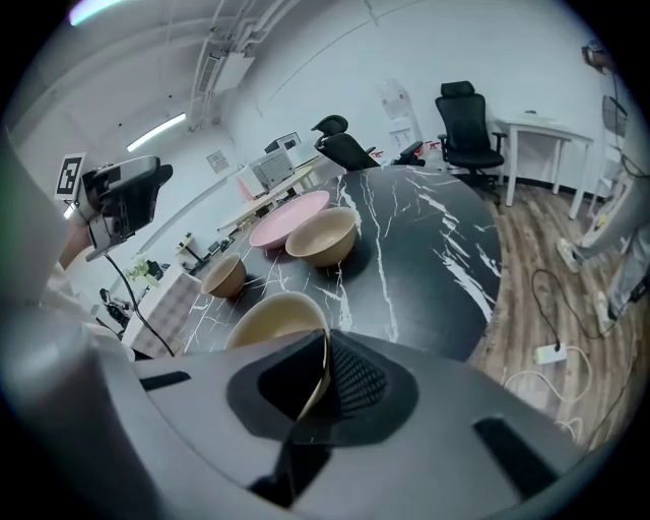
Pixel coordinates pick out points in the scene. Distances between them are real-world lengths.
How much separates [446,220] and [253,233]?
0.46m

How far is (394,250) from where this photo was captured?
198mm

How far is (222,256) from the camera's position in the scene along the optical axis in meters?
0.53

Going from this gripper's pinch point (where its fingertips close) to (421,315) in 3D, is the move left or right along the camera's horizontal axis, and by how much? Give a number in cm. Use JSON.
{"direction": "right", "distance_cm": 9.5}

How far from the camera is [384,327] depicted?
0.443 feet

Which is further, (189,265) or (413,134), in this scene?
(189,265)

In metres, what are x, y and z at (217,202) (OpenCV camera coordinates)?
(-3.034, -1.522, 3.596)

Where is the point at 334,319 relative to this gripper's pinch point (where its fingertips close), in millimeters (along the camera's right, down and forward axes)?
(15, 16, 58)

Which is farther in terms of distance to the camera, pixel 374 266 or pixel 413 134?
pixel 413 134

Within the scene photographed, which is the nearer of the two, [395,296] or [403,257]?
[395,296]

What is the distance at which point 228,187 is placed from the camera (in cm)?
368.2

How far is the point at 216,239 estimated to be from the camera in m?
3.79

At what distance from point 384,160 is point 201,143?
4.64 metres

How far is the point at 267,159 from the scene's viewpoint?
3.670 feet

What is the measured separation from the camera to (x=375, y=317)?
0.15 m

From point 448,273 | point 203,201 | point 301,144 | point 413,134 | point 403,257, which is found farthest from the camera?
point 203,201

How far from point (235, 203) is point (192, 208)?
1193 mm

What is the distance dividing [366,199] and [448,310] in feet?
0.97

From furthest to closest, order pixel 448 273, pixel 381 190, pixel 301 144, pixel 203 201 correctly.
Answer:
pixel 203 201 → pixel 301 144 → pixel 381 190 → pixel 448 273

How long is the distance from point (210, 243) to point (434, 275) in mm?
4930

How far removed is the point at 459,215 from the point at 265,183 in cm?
130.0

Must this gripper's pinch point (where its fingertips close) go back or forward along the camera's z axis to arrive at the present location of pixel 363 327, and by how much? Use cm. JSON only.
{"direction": "forward", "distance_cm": 3.8}

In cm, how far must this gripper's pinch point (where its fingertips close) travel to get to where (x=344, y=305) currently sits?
7.1

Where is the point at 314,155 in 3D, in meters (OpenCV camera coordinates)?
(-0.178, -1.376, 1.855)

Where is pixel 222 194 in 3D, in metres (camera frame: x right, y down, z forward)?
(-2.925, -1.767, 3.642)

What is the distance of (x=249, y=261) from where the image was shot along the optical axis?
1.246ft

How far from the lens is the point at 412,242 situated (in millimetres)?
193
